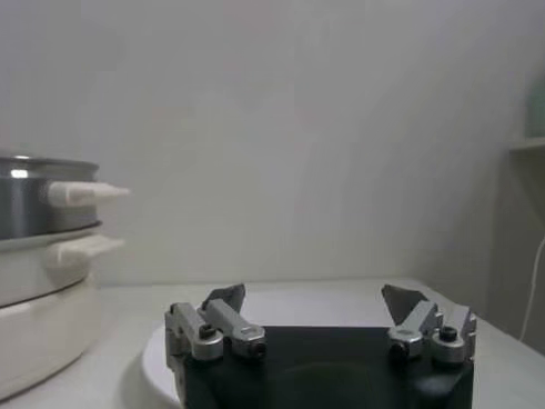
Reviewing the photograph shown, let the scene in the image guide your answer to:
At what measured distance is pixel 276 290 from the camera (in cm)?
67.8

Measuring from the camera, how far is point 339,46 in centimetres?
70.9

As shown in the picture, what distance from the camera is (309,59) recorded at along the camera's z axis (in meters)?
0.709

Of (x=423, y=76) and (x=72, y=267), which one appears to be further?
(x=423, y=76)

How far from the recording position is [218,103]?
2.325 ft

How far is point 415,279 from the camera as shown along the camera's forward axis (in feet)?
2.497

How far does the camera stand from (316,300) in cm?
61.4

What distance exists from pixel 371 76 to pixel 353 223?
30.0 cm

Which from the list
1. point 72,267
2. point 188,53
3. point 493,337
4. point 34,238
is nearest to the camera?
point 34,238

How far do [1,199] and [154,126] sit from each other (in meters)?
0.406

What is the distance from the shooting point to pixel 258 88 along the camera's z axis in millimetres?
709

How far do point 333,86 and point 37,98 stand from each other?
0.556 m

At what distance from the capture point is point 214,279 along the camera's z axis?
0.736 meters

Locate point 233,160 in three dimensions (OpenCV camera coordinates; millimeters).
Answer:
(-74, -85, 719)

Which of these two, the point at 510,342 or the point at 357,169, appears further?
the point at 357,169

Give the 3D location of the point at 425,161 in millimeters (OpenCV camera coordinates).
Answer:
(322, -90, 741)

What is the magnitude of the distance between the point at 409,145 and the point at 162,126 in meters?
0.493

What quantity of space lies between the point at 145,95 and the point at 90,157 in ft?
0.514

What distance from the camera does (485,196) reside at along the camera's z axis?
2.478 ft

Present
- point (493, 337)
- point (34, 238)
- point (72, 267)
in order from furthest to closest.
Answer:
point (493, 337), point (72, 267), point (34, 238)

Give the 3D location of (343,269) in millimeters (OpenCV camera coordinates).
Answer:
(149, 135, 749)

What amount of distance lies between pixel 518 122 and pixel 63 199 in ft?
2.776

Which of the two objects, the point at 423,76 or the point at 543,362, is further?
the point at 423,76
